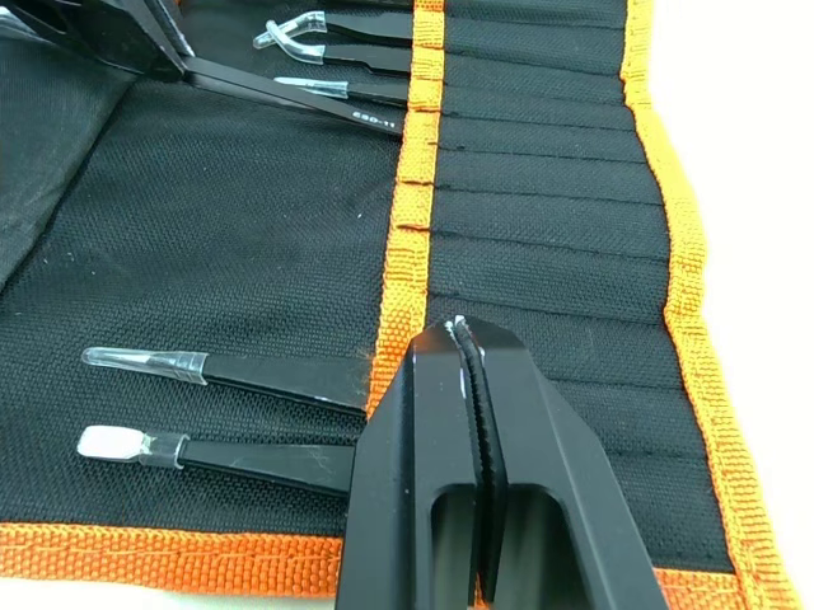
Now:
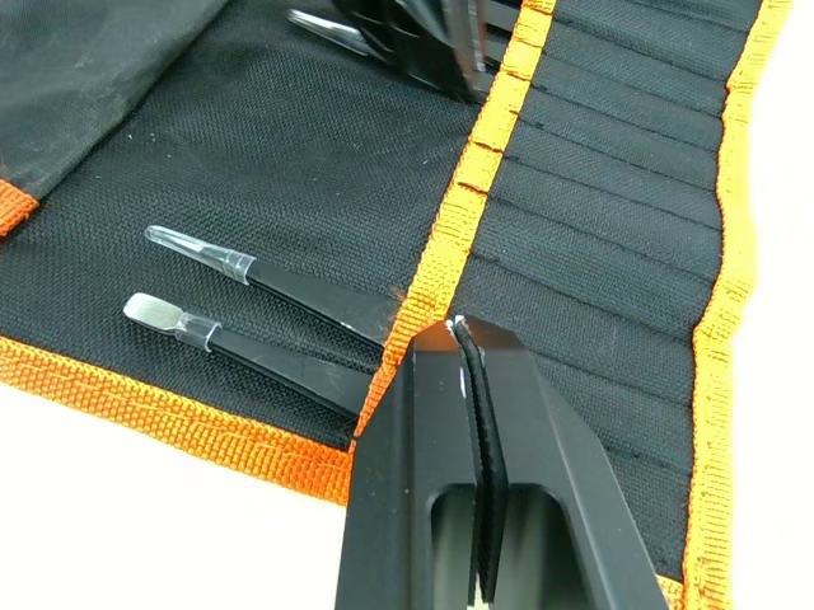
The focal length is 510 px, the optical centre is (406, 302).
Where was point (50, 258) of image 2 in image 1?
out of view
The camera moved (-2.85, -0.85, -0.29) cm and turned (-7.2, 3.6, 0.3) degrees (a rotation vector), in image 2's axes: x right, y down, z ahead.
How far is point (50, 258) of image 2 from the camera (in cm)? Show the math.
Same point in image 1: out of view, so can't triangulate
Depth ~ 11.0 cm
